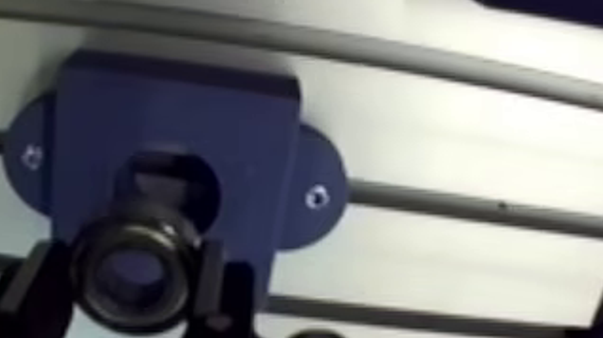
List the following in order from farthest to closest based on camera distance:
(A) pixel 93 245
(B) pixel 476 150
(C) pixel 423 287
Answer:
(C) pixel 423 287
(B) pixel 476 150
(A) pixel 93 245

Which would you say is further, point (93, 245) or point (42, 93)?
point (42, 93)

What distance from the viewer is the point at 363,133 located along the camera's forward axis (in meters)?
0.248

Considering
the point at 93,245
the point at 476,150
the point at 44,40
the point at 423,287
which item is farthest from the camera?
the point at 423,287

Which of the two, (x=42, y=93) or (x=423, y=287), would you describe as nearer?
(x=42, y=93)

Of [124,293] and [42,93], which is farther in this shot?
[42,93]

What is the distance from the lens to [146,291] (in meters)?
0.174

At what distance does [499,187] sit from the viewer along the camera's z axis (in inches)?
10.12

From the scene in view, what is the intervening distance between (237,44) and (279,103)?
0.105 feet

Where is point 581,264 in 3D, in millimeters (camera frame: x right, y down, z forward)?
(111, 37, 272)

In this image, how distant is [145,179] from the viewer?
24.0cm

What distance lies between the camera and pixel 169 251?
0.170 metres

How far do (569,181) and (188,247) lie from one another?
0.154 meters

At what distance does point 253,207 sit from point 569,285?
13.6cm

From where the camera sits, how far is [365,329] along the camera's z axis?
278 millimetres

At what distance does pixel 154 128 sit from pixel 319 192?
0.062 metres

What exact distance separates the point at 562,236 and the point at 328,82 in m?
0.109

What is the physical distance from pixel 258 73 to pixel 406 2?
2.10 inches

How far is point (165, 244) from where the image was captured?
169 millimetres

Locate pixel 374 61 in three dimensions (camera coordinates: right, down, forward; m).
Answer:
(0.025, -0.036, 0.243)

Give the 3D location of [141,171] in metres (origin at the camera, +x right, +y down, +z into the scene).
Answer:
(-0.053, 0.001, 0.237)

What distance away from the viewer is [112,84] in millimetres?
212

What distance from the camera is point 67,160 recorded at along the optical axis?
220mm
